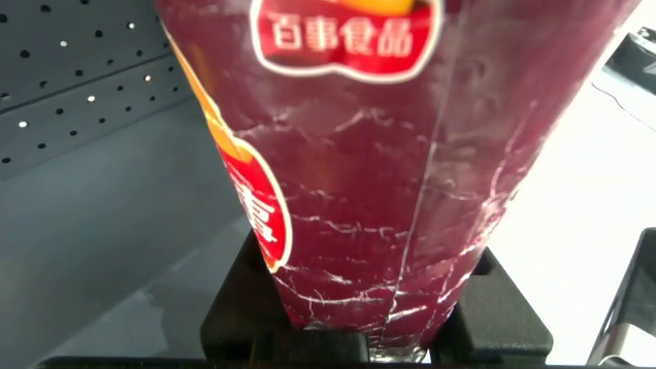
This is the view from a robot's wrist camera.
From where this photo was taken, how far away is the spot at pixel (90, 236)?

260 millimetres

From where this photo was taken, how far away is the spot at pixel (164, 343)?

224 millimetres

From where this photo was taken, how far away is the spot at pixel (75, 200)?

276 millimetres

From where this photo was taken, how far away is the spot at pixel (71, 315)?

224 millimetres

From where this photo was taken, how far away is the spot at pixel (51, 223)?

261 millimetres

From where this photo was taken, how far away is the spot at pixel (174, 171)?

312 millimetres

